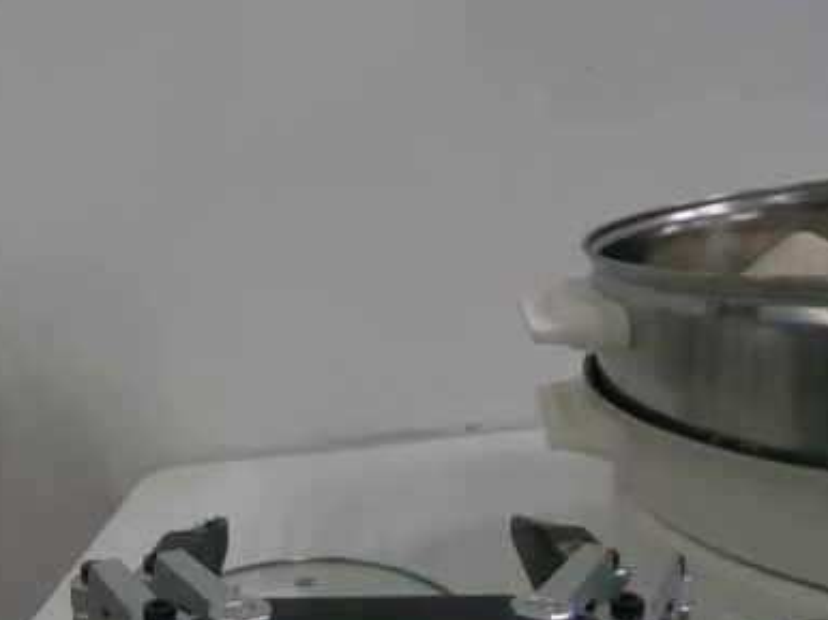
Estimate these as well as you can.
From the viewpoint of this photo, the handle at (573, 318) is 0.33 m away.
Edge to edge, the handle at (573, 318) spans 0.04 m.
